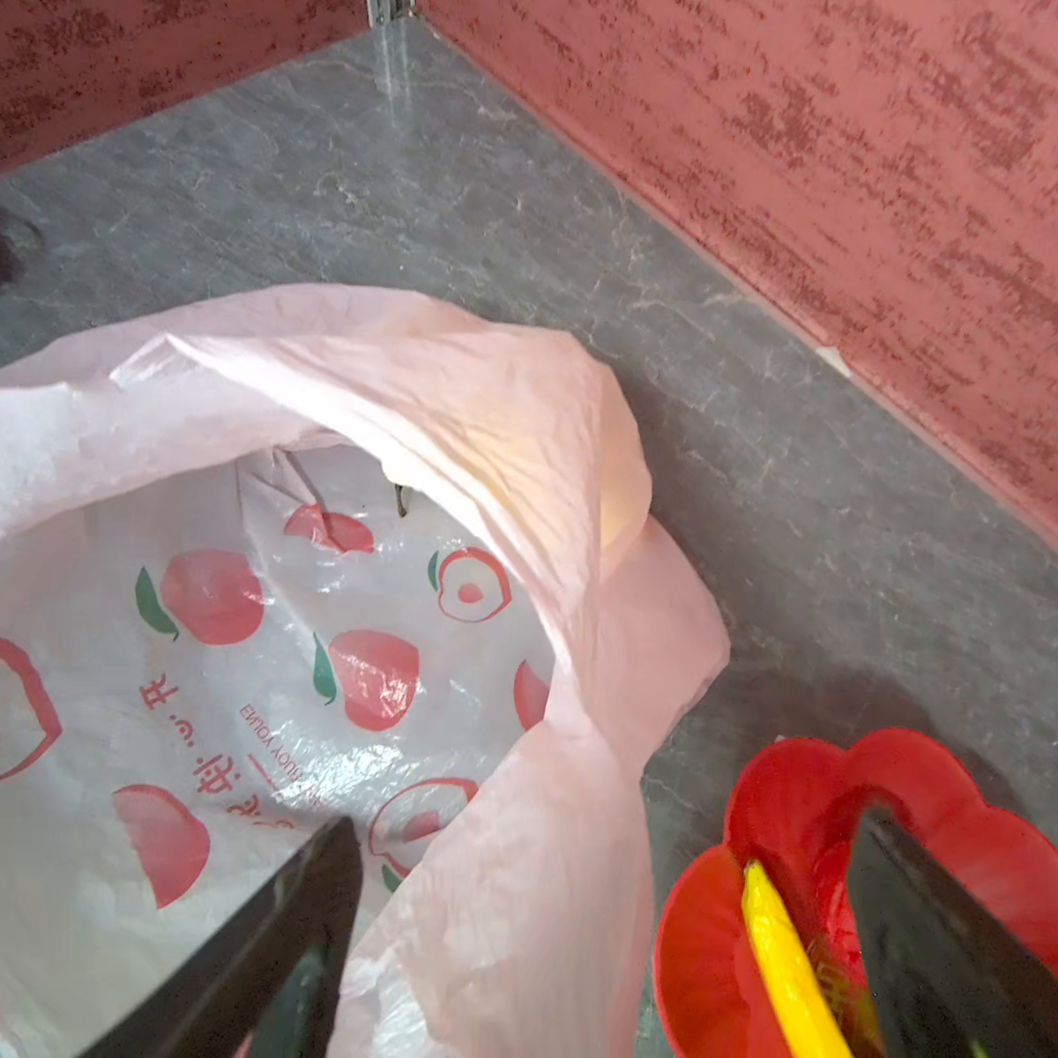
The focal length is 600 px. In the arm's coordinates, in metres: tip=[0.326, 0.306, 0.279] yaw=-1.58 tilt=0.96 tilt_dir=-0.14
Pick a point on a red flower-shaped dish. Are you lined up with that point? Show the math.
Red flower-shaped dish: at (805, 787)
Where the gripper would land if it went straight down: (505, 850)
Gap right in the picture: about 0.166 m
Gap up in the picture: about 0.028 m
Picture right, in the arm's axes = (cos(yaw), sin(yaw)) = (cos(-1.58), sin(-1.58)) = (-0.009, -1.000)
Picture up, in the arm's axes = (-sin(yaw), cos(yaw)) = (1.000, -0.009)
Move = gap right * picture right + gap up * picture up = 0.166 * (-0.009, -1.000) + 0.028 * (1.000, -0.009) = (0.027, -0.166) m
Goal = tip + move = (0.326, 0.306) + (0.027, -0.166) = (0.353, 0.140) m
Length of the move = sqrt(0.027^2 + (-0.166)^2) = 0.168 m
Lined up (within 0.02 m)? 0.168 >= 0.02, so no
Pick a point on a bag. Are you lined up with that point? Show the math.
Bag: at (129, 644)
Where the gripper would land if it went straight down: (505, 850)
Gap right in the picture: about -0.201 m
Gap up in the picture: about 0.089 m
Picture right, in the arm's axes = (cos(yaw), sin(yaw)) = (cos(-1.58), sin(-1.58)) = (-0.009, -1.000)
Picture up, in the arm's axes = (-sin(yaw), cos(yaw)) = (1.000, -0.009)
Move = gap right * picture right + gap up * picture up = -0.201 * (-0.009, -1.000) + 0.089 * (1.000, -0.009) = (0.091, 0.200) m
Goal = tip + move = (0.326, 0.306) + (0.091, 0.200) = (0.417, 0.506) m
Length of the move = sqrt(0.091^2 + 0.200^2) = 0.220 m
Lined up (within 0.02 m)? 0.220 >= 0.02, so no
